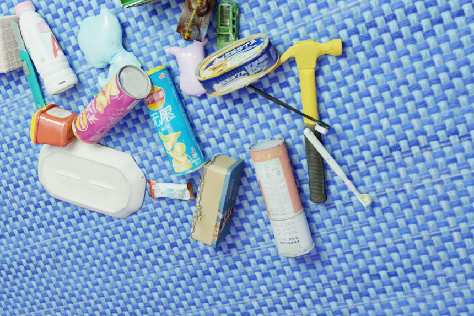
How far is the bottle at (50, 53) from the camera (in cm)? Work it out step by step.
Edges: (21, 2), (65, 91)
Physical size ≈ 20.5 cm
Apparent size = √((65 - 21)² + (91 - 2)²) = 99 px
Focal length ≈ 510 px
Distance = focal length × physical size / apparent size = 510 × 20.5 / 99 = 105.6 cm
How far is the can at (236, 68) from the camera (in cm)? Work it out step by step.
Edges: (201, 84), (273, 46)
Physical size ≈ 14.7 cm
Apparent size = √((273 - 201)² + (84 - 46)²) = 81 px
Distance = focal length × physical size / apparent size = 510 × 14.7 / 81 = 92.6 cm
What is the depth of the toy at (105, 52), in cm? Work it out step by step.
Edges: (84, 18), (114, 76)
Physical size ≈ 12.9 cm
Apparent size = √((114 - 84)² + (76 - 18)²) = 65 px
Distance = focal length × physical size / apparent size = 510 × 12.9 / 65 = 101.2 cm
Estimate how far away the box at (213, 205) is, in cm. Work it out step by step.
Edges: (225, 155), (206, 243)
Physical size ≈ 17.6 cm
Apparent size = √((225 - 206)² + (243 - 155)²) = 90 px
Distance = focal length × physical size / apparent size = 510 × 17.6 / 90 = 99.7 cm
